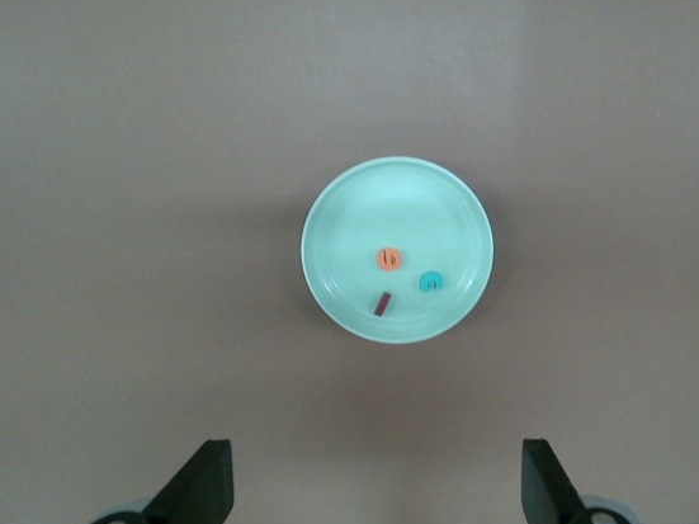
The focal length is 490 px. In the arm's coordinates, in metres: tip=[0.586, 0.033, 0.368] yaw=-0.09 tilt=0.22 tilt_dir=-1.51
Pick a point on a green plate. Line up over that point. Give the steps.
Green plate: at (407, 204)
Going straight down, the gripper lands at: (387, 217)
Offset right in the image ≈ 0.022 m
Offset up in the image ≈ 0.013 m
Image right, in the arm's axes = (cos(yaw), sin(yaw)) = (cos(-0.09), sin(-0.09)) = (0.996, -0.090)
Image up, in the arm's axes = (-sin(yaw), cos(yaw)) = (0.090, 0.996)
Move = offset right * image right + offset up * image up = 0.022 * (0.996, -0.090) + 0.013 * (0.090, 0.996) = (0.023, 0.011) m
Goal = tip + move = (0.586, 0.033) + (0.023, 0.011) = (0.609, 0.044) m
Distance to move = sqrt(0.023^2 + 0.011^2) = 0.025 m
Lined up to begin with (within 0.02 m)? 0.025 >= 0.02, so no
